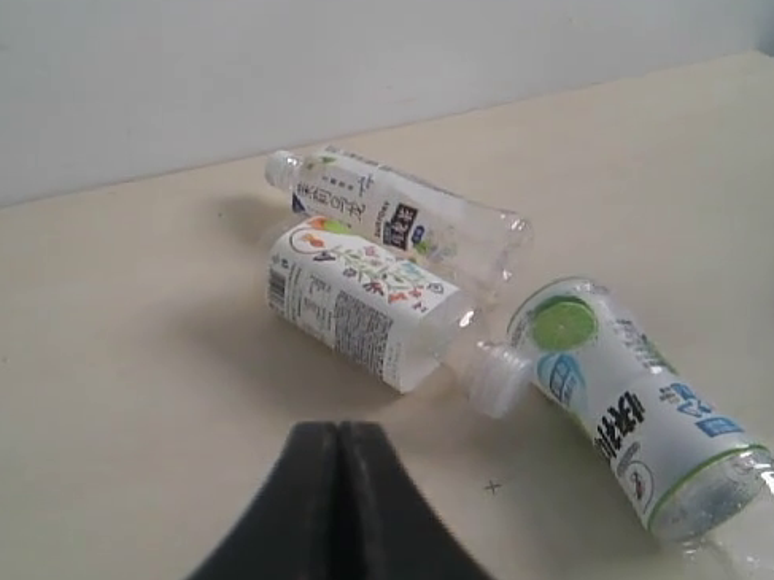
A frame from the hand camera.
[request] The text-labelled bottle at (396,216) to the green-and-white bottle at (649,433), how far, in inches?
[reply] Approximately 8.7 inches
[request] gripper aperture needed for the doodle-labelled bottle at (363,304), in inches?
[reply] Approximately 2.7 inches
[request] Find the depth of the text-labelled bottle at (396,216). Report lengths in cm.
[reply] Approximately 53.5 centimetres
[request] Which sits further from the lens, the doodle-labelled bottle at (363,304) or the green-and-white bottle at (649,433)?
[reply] The doodle-labelled bottle
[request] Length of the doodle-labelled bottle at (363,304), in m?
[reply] Approximately 0.170 metres
